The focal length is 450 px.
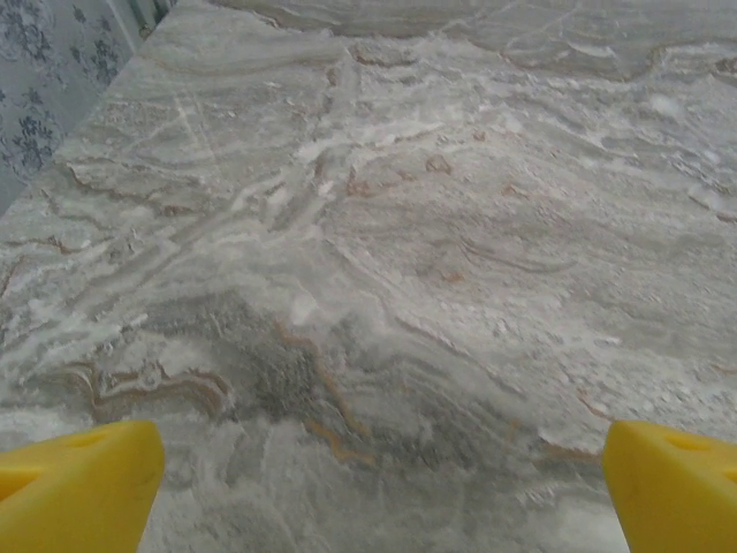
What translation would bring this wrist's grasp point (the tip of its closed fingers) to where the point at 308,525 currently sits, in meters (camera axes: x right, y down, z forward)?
(-0.023, 0.046, 0.052)

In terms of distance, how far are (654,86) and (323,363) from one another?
26.0cm

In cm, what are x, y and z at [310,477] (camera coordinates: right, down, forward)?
(-2.2, 6.9, 15.4)

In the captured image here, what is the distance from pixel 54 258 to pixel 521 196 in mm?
235

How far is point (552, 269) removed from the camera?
198mm

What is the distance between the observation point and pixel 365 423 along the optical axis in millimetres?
164

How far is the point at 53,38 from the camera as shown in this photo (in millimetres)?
351

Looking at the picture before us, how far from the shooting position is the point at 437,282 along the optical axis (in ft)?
0.650

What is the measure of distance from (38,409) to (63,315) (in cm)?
4.5

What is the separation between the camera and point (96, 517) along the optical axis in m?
0.075

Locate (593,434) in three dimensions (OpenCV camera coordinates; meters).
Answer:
(0.076, 0.055, 0.155)

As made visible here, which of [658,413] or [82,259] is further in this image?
[82,259]

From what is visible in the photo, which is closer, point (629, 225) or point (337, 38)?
point (629, 225)

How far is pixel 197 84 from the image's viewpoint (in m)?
0.313

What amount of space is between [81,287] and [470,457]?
19.0 centimetres

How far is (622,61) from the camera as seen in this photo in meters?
0.291

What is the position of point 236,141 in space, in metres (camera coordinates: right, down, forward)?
(-0.083, -0.082, 0.271)

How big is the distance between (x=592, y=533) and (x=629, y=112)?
22.7cm

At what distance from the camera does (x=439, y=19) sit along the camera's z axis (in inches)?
13.54

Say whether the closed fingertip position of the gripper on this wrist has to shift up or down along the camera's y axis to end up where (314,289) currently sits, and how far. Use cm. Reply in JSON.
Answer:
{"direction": "up", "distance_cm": 2.9}

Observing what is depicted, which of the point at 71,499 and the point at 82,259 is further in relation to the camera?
the point at 82,259

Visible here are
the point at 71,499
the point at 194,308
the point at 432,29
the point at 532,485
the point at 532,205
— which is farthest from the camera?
the point at 432,29

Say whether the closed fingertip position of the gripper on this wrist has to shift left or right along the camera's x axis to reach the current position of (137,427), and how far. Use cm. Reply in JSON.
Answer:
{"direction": "left", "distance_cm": 4.7}

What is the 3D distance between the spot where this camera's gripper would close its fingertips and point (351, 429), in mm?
73

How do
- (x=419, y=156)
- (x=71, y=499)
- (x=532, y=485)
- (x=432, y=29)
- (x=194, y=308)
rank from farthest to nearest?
(x=432, y=29)
(x=419, y=156)
(x=194, y=308)
(x=532, y=485)
(x=71, y=499)

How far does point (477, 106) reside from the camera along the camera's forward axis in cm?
27.2

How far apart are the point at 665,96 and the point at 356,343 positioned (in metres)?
0.239
